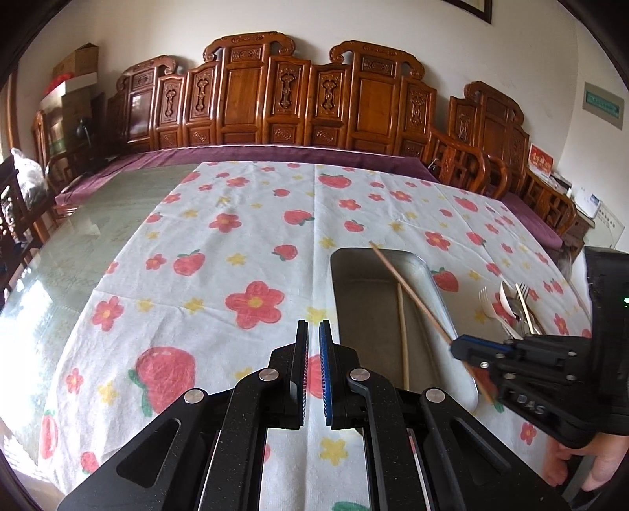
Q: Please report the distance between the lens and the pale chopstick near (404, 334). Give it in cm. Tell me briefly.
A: 25.9cm from the camera.
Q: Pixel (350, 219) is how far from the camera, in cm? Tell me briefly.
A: Depth: 42.9cm.
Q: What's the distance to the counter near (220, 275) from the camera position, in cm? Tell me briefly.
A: Approximately 30.4cm.
